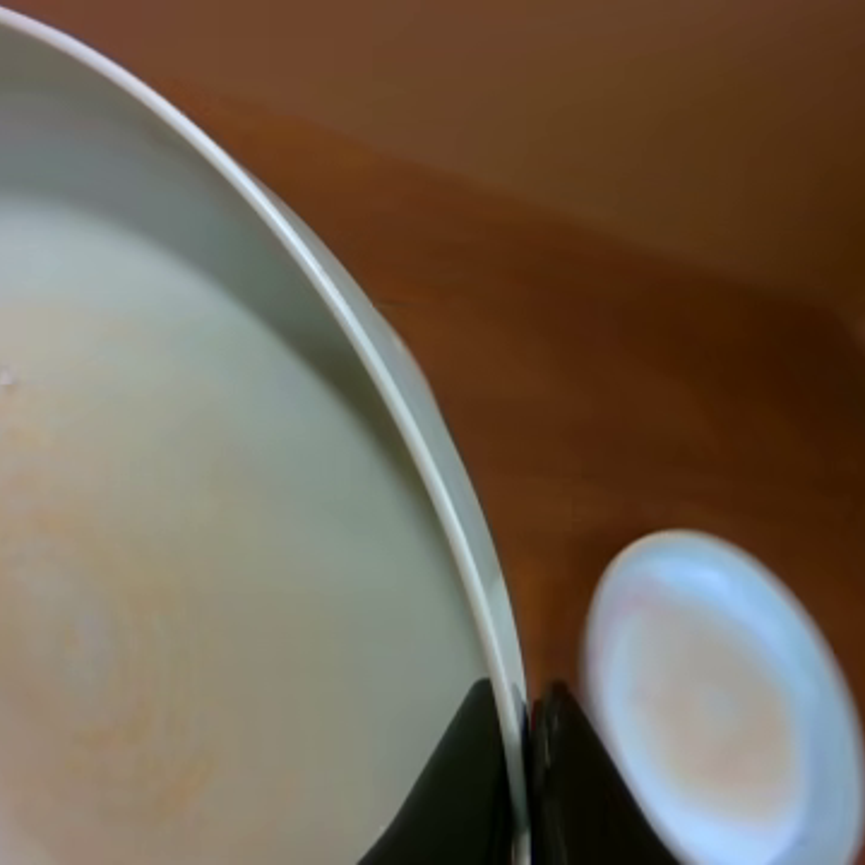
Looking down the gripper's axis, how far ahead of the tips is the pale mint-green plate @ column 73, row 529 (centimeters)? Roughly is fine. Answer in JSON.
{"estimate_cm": 4}

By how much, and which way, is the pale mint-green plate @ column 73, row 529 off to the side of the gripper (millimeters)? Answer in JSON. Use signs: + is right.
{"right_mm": -78}

